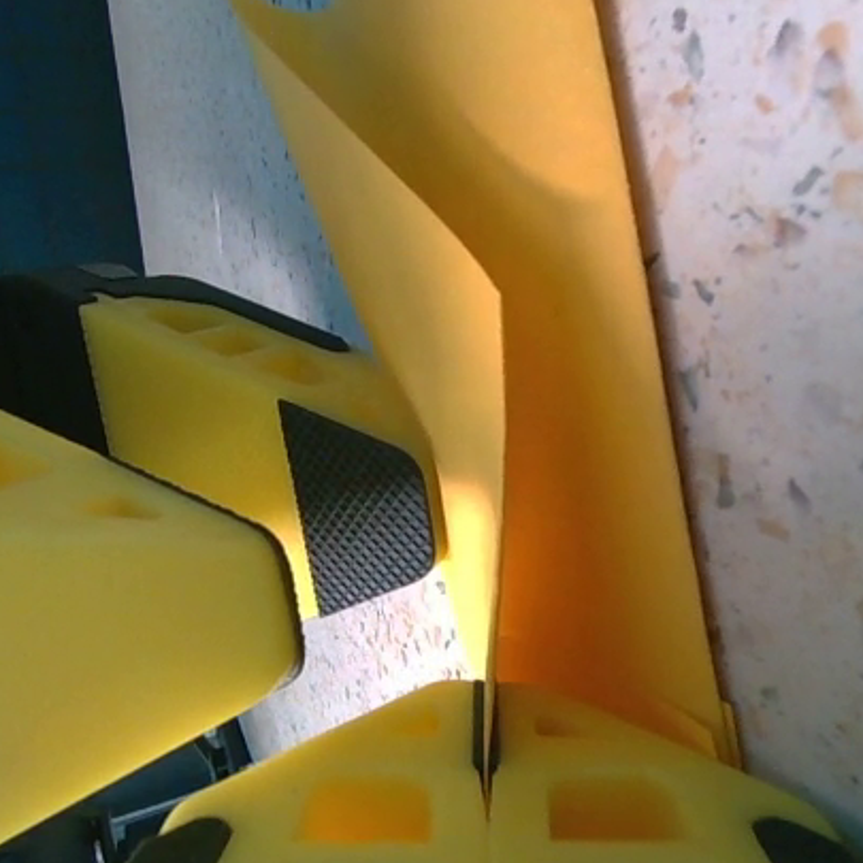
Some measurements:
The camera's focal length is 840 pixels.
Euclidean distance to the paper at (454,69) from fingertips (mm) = 73
